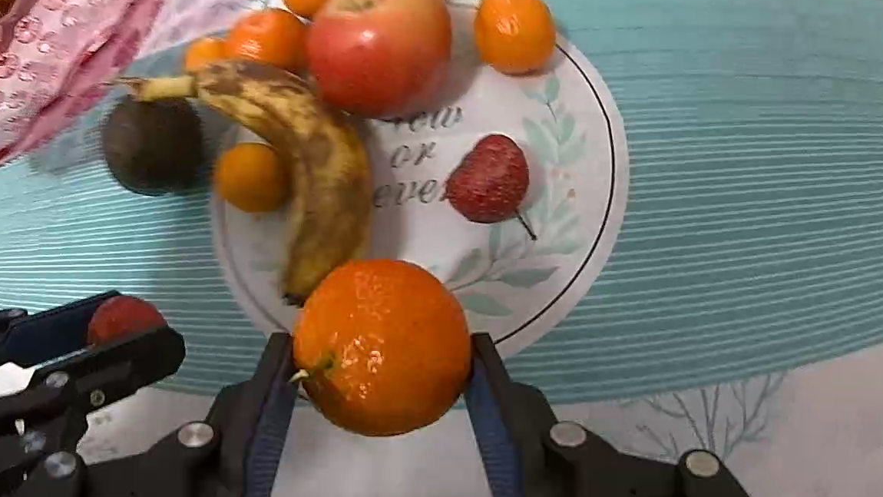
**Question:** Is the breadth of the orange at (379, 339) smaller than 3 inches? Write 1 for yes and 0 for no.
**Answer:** 1

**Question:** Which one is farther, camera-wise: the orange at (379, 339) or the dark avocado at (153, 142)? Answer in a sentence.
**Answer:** The dark avocado is farther.

